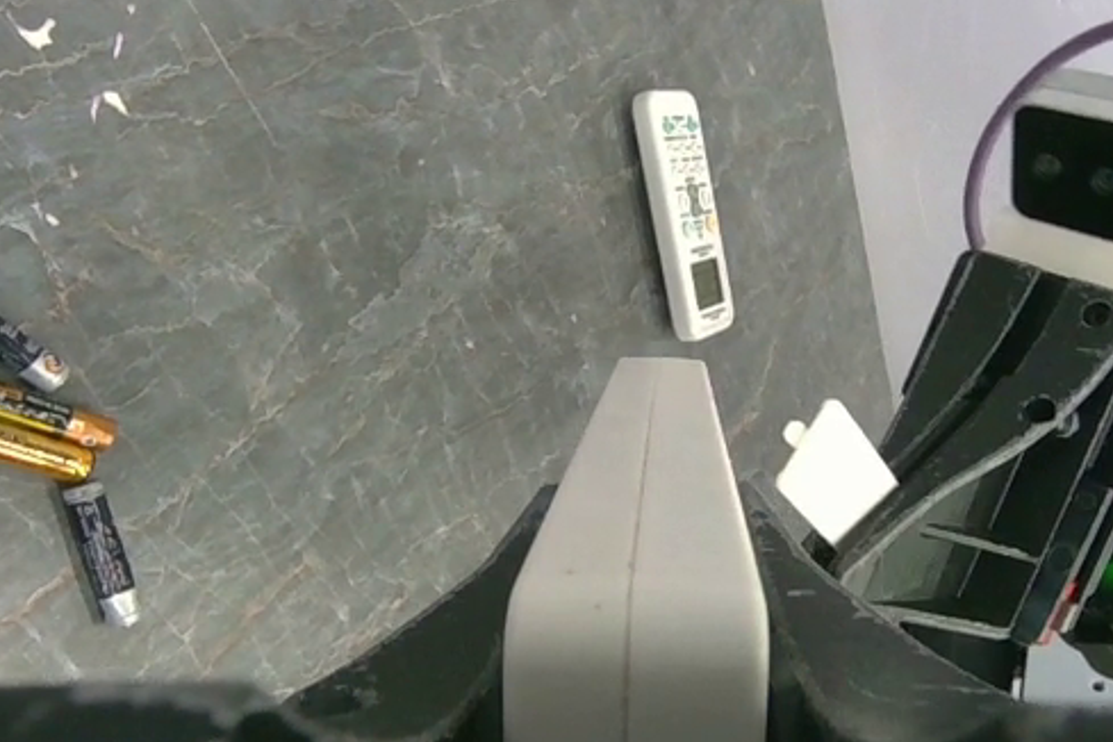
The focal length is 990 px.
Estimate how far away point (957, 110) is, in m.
0.767
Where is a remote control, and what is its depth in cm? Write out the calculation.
Pixel: (663, 105)
Endpoints: (660, 88), (708, 336)
Span in the image = √((708 - 660)² + (336 - 88)²) = 253 px
True span ≈ 13.2 cm
Depth = focal length · true span / span in the image = 990 · 13.2 / 253 = 51.7 cm
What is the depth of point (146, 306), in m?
0.295
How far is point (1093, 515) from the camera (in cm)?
26.8
